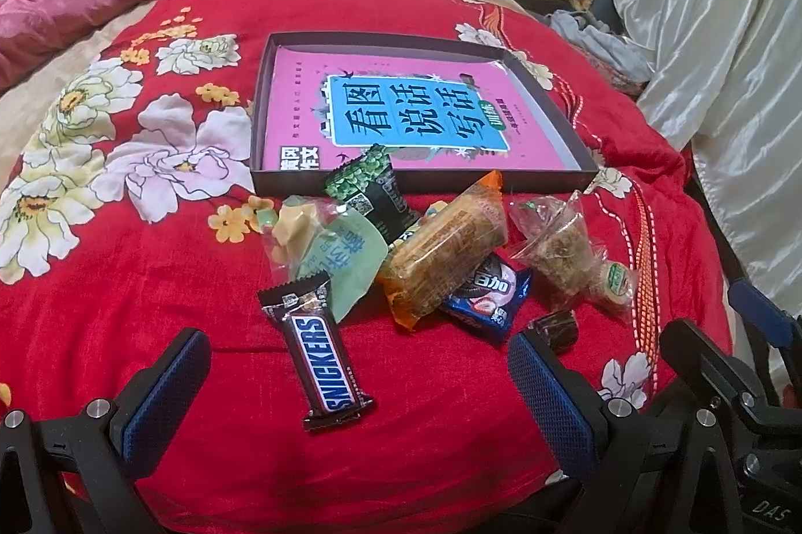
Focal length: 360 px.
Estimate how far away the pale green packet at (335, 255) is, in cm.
20.4
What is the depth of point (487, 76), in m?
0.388
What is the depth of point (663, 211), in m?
0.306
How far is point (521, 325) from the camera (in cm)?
22.1
